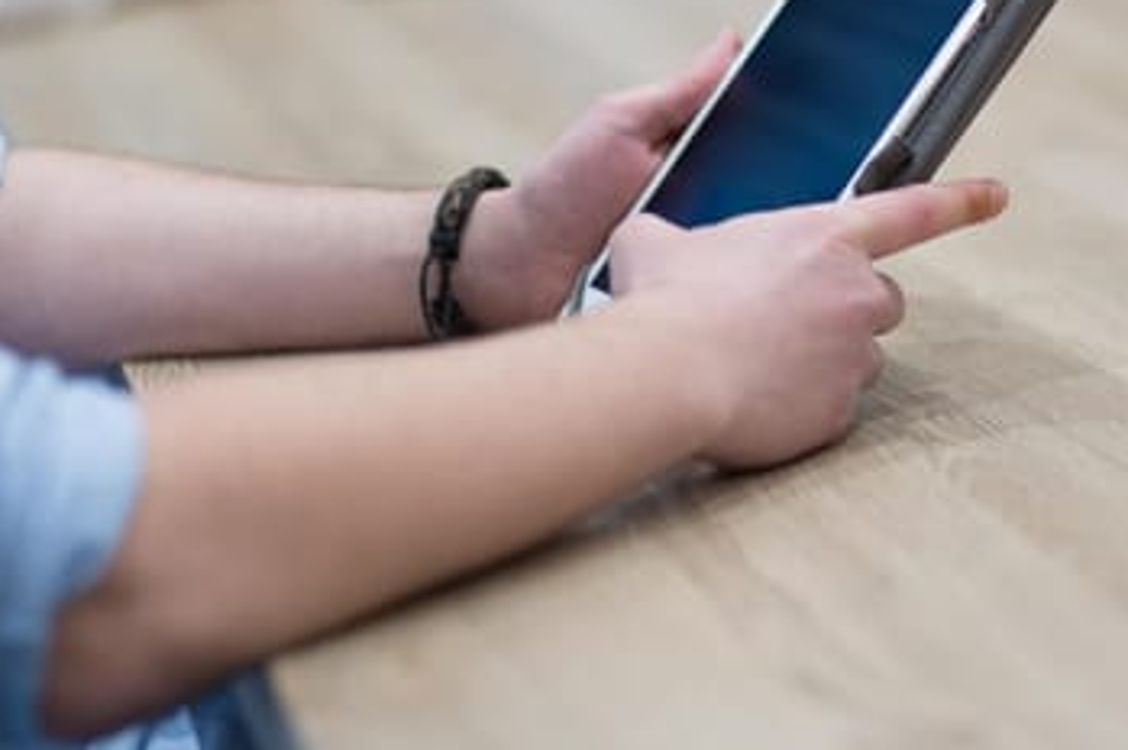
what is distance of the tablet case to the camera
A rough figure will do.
Around 1.4 m.

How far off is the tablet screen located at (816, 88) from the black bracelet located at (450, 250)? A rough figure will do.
Around 0.2 m.

